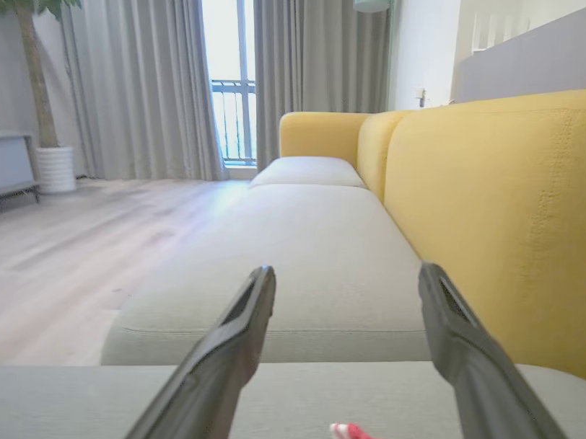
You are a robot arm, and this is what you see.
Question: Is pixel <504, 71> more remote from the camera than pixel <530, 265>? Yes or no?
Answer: yes

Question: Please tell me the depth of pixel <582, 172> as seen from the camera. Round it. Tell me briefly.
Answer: Its depth is about 38 cm.

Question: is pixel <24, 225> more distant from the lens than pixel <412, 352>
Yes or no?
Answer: yes

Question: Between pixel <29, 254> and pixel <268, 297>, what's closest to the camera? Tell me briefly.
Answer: That's pixel <268, 297>.

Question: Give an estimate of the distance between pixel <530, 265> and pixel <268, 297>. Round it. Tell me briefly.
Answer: Close to 46 cm.

